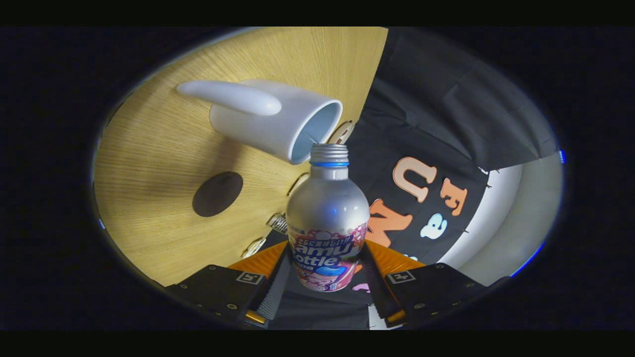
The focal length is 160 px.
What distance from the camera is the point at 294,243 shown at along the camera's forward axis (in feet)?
0.38

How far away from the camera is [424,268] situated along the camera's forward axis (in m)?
0.07

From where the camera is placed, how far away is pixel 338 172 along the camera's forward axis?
11.0cm

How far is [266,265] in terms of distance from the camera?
0.308ft

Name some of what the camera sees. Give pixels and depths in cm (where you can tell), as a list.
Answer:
- bottle (327, 223): 10.0 cm
- white cup (270, 116)
- pale wood table (149, 148)
- dark round coaster (217, 194)

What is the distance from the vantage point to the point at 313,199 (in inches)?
4.12

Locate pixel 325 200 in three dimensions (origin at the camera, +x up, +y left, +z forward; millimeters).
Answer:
(-14, -2, 103)

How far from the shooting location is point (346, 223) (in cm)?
10.2

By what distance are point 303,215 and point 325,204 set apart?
0.02 metres

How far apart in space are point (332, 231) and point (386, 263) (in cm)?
5.0

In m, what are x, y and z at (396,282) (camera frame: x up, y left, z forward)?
(-0.065, -0.041, 0.063)

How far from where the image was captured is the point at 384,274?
0.08 meters

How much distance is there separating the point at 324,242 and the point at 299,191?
0.05 metres

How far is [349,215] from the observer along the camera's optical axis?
0.10 m

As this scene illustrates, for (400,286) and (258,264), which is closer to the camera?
(400,286)

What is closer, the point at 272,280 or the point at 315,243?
the point at 272,280

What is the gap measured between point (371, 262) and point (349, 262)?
2.2cm

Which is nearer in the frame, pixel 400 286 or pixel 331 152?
pixel 400 286
